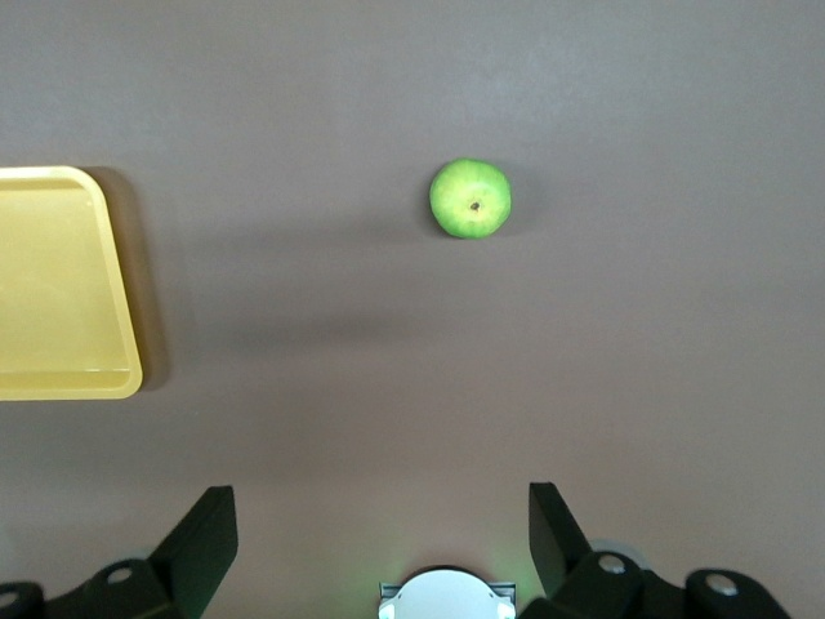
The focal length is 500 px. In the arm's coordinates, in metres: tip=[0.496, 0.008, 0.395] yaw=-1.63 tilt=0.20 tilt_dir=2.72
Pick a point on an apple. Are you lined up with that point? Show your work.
Apple: pixel (468, 190)
Going straight down, the gripper lands at: (427, 258)
Error right in the picture ≈ 0.041 m
Error up in the picture ≈ 0.077 m
Picture right, in the arm's axes = (cos(yaw), sin(yaw)) = (cos(-1.63), sin(-1.63)) = (-0.059, -0.998)
Picture up, in the arm's axes = (-sin(yaw), cos(yaw)) = (0.998, -0.059)
Move = error right × picture right + error up × picture up = 0.041 × (-0.059, -0.998) + 0.077 × (0.998, -0.059) = (0.074, -0.045) m
Goal = tip + move = (0.496, 0.008) + (0.074, -0.045) = (0.570, -0.037) m
Distance to move = √(0.074² + (-0.045)²) = 0.087 m
Lined up (within 0.02 m)? 0.087 ≥ 0.02, so no
